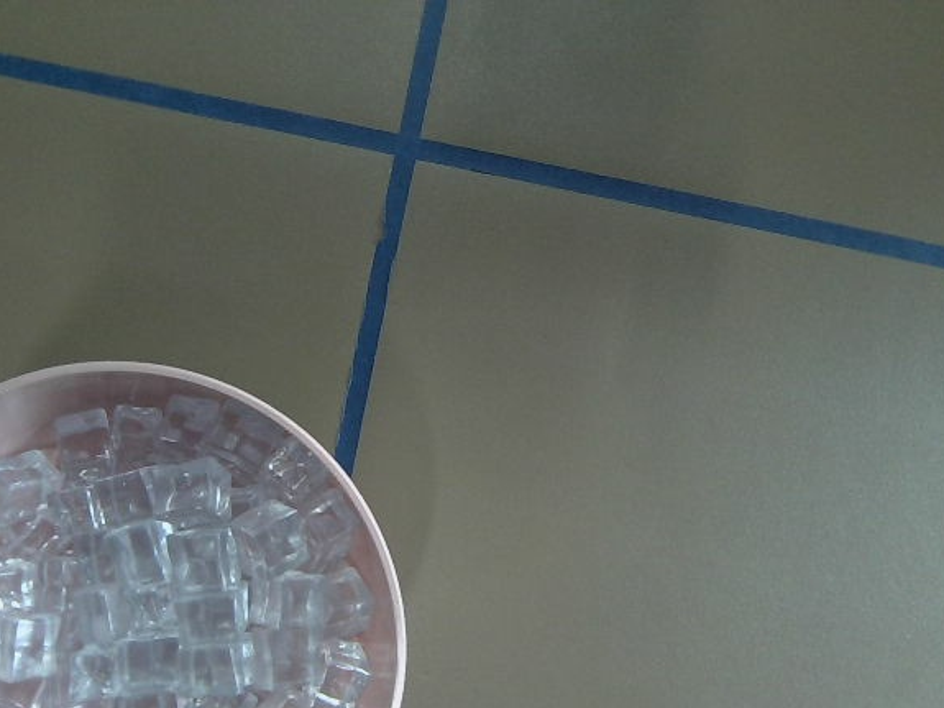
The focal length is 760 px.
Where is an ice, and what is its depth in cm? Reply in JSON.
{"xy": [82, 434], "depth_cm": 30.9}
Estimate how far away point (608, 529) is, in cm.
36.6
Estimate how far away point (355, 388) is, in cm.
36.1
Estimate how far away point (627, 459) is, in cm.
36.5
